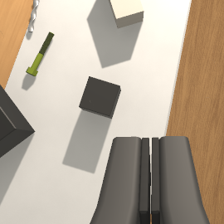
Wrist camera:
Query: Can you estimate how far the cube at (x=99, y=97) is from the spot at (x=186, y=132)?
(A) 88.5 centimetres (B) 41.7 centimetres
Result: (A)
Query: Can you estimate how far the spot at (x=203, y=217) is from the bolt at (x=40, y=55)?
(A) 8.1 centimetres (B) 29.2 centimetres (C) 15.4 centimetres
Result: (B)
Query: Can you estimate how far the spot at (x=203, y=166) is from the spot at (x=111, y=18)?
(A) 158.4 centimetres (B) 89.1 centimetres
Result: (B)
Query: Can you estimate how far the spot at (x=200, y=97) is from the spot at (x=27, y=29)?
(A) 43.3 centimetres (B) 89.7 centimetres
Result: (B)
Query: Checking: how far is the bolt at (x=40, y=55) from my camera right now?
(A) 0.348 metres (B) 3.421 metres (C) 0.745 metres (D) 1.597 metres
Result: (A)
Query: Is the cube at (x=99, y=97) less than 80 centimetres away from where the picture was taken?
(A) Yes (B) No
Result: (A)
